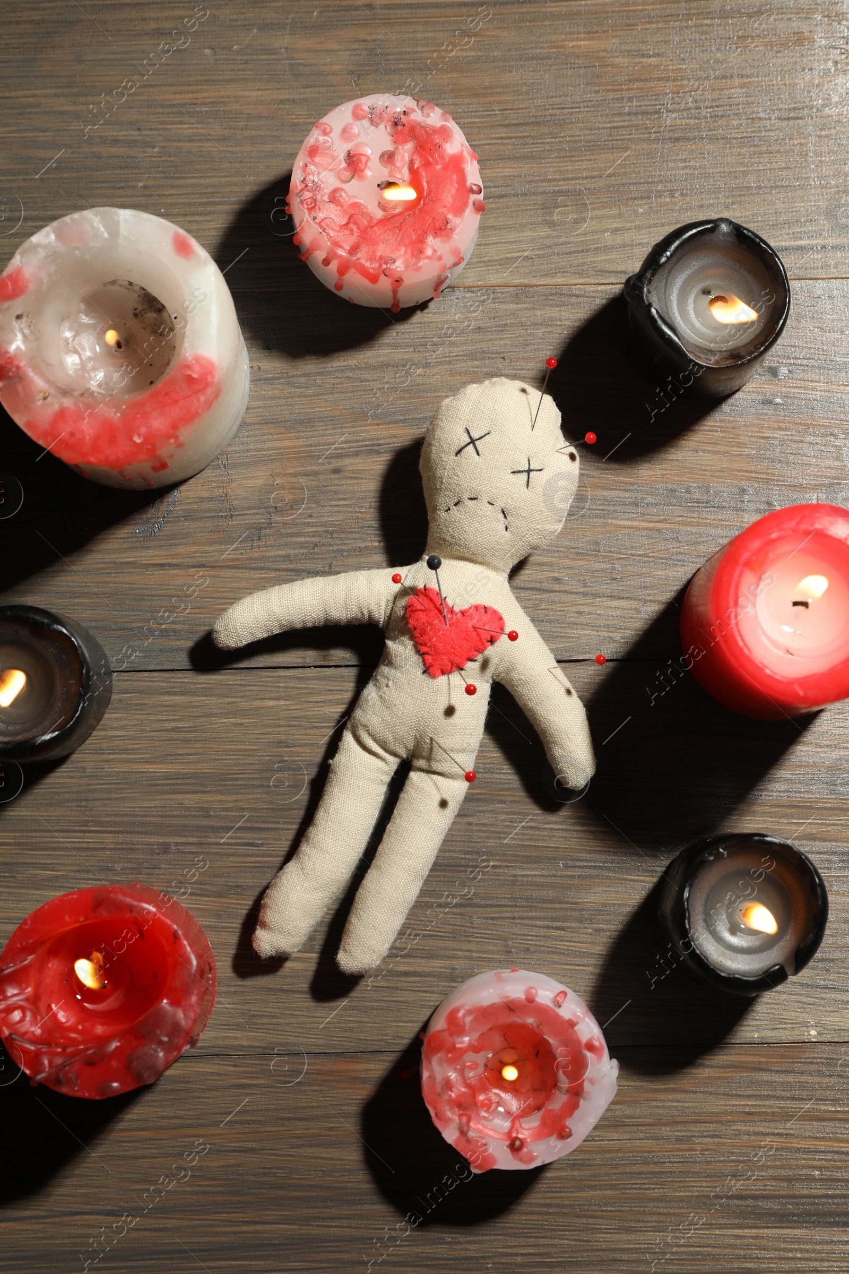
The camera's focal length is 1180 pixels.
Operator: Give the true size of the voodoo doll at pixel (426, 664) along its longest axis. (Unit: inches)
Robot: I make the voodoo doll at pixel (426, 664) about 8 inches.
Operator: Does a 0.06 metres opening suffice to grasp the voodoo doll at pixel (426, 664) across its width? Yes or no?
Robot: No
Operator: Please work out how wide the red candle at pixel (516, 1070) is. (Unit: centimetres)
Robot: My estimate is 6 centimetres.
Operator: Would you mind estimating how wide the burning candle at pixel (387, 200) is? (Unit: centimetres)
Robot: Maybe 7 centimetres.
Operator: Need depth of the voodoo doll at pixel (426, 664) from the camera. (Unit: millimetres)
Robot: The voodoo doll at pixel (426, 664) sits about 392 millimetres away.
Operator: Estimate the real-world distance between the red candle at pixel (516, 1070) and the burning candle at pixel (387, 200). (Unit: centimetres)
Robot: Approximately 30 centimetres.
